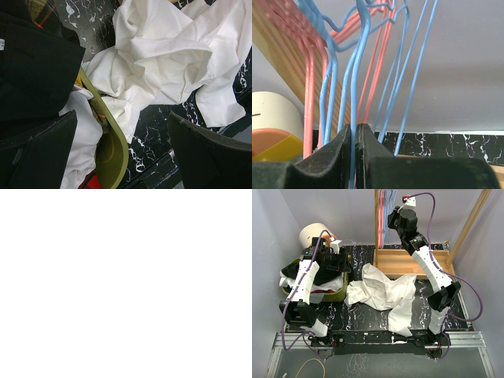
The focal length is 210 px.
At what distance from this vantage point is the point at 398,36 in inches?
16.35

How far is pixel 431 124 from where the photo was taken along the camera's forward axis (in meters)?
0.604

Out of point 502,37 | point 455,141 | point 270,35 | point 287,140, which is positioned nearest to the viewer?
point 270,35

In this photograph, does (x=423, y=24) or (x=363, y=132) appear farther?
(x=423, y=24)

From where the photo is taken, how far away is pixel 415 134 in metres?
0.620

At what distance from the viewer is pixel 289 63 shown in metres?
0.161

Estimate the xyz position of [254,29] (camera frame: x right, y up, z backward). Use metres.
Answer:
(-0.085, 0.045, -0.137)

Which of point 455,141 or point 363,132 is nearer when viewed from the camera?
point 363,132

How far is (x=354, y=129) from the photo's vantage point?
5.20 inches

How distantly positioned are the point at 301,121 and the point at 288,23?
56.2 cm

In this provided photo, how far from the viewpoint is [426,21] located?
38.1 centimetres

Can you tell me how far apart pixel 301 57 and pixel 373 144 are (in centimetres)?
10.9

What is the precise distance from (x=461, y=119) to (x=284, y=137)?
0.476 meters

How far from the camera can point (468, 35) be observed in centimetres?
38.7

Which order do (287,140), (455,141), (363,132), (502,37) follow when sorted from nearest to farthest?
(363,132) < (502,37) < (287,140) < (455,141)

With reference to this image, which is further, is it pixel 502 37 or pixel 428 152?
pixel 428 152

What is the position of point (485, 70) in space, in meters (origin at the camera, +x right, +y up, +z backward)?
(0.223, 0.049, -0.439)

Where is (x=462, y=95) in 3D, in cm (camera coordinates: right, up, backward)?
(20.0, -0.2, -50.2)

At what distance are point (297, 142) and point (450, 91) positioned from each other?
42.2 centimetres

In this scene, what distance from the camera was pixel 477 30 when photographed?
37.7cm

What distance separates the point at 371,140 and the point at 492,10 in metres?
0.348

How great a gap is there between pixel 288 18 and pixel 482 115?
533mm

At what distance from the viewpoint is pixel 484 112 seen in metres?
0.533
